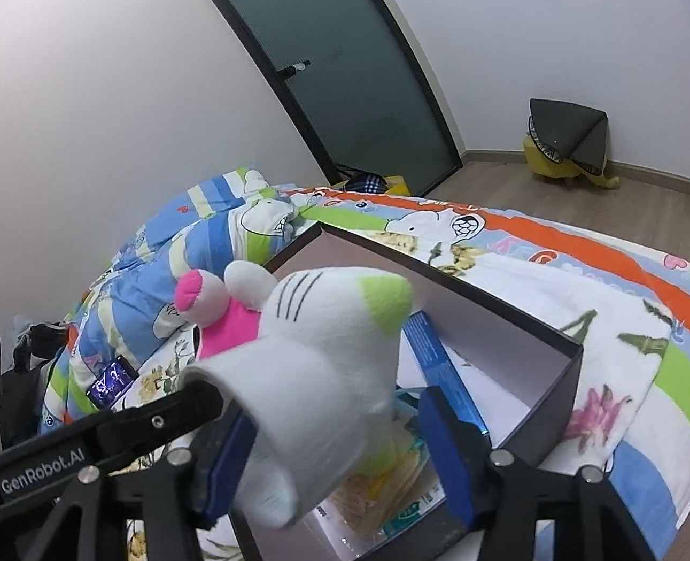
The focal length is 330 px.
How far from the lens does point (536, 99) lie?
3.905 ft

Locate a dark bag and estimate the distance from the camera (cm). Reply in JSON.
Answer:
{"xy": [568, 131], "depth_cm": 104.6}

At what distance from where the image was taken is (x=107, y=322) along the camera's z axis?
0.604 m

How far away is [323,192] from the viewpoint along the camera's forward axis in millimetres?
956

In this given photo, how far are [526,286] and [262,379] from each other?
280 mm

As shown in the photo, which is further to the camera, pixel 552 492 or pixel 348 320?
pixel 348 320

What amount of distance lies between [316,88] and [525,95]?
1034 millimetres

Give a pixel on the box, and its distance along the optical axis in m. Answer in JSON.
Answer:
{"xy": [496, 305], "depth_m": 0.180}

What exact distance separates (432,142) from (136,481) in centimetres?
199.5

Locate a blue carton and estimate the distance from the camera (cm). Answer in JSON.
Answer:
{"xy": [446, 367], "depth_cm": 24.1}

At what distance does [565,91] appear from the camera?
1.080 m

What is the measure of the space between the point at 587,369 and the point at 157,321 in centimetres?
73.0

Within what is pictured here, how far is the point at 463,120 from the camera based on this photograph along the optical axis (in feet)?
5.681

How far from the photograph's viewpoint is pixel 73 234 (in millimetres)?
973

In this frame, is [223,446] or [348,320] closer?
[223,446]

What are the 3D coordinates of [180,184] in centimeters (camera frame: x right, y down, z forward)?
(-66.0, -40.2, 117.4)

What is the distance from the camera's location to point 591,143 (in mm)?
1008

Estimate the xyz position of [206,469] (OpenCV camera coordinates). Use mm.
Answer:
(-36, 48, 69)

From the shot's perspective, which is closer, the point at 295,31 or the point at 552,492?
the point at 552,492

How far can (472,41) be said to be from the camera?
1.266 metres
